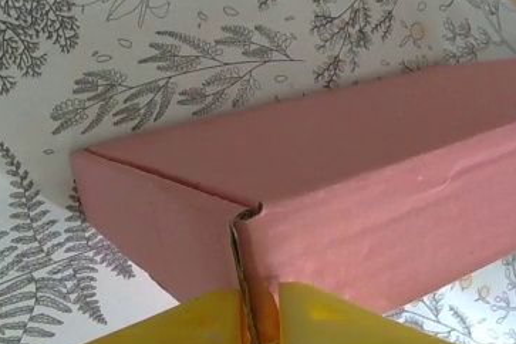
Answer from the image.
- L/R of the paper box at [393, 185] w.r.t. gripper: Right
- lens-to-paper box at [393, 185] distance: 11 cm
